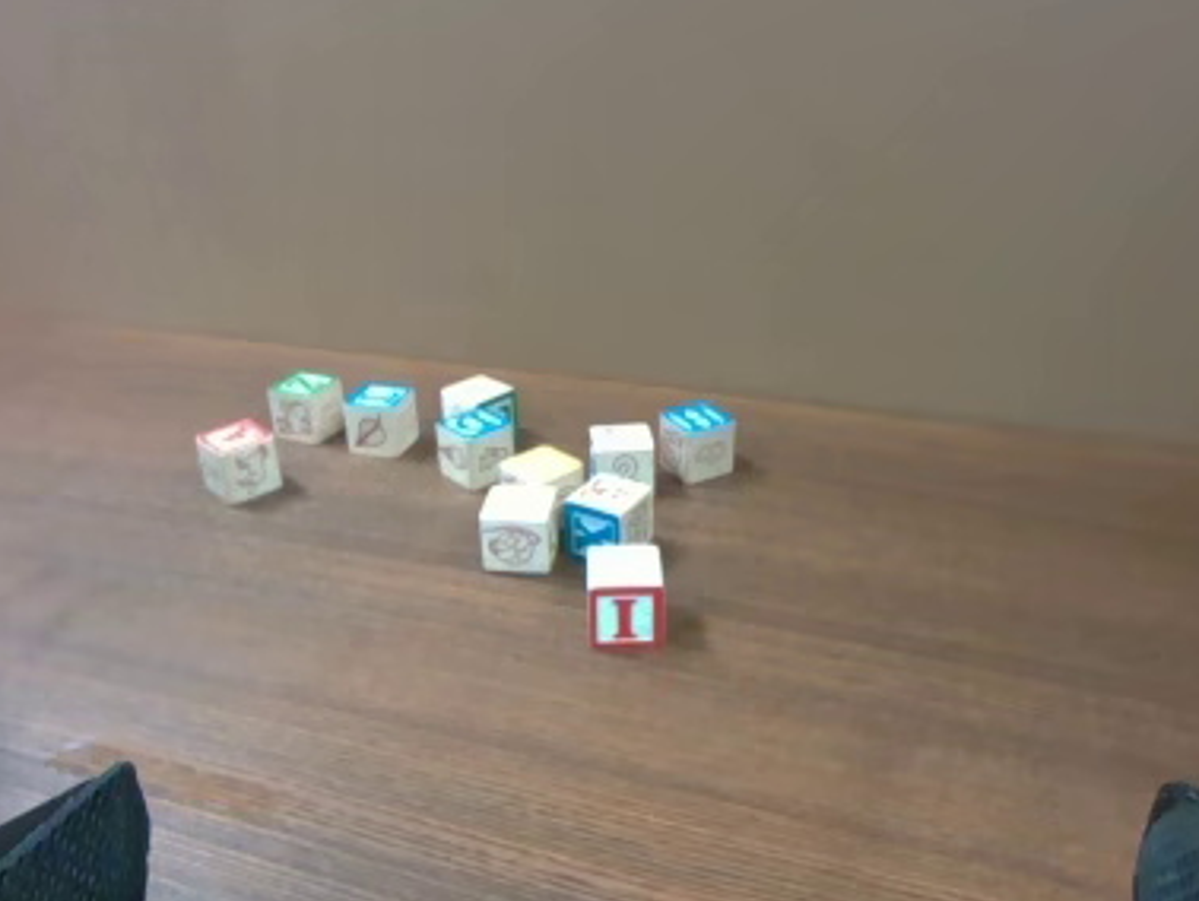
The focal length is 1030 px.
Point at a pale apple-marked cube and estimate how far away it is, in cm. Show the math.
Position in the image: (233, 452)
Endpoints: (227, 425), (252, 500)
Size in pixels = √((252 − 227)² + (500 − 425)²) = 79 px
True size ≈ 4.0 cm
Distance = focal length × true size ÷ size in pixels = 1030 × 4.0 ÷ 79 = 52.2 cm
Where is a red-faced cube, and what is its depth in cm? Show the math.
Position in the image: (623, 585)
Endpoints: (626, 547), (626, 648)
Size in pixels = 648 − 547 = 101 px
True size ≈ 4.1 cm
Distance = focal length × true size ÷ size in pixels = 1030 × 4.1 ÷ 101 = 41.8 cm
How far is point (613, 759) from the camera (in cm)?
35.6
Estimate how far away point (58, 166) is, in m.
0.722
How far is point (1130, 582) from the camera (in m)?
0.452
